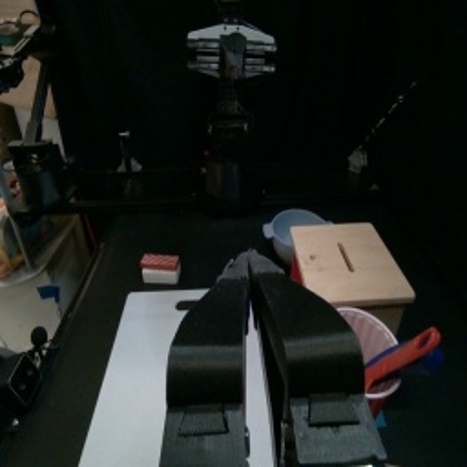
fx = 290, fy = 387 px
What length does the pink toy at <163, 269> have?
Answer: 3.1 inches
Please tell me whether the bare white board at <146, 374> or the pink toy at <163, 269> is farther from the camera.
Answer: the pink toy
